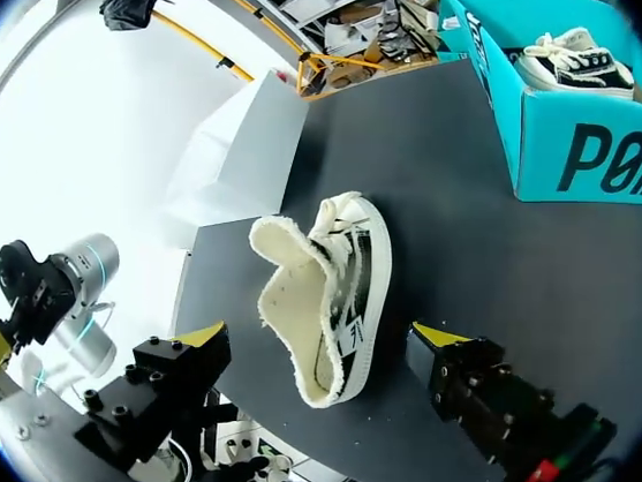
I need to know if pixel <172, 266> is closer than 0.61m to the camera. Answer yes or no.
no

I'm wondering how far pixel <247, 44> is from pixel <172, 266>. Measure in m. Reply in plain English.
The straight-line distance between pixel <172, 266> and pixel <247, 44> is 1.882m.

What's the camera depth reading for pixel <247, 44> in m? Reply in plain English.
The camera is separated from pixel <247, 44> by 1.510m.

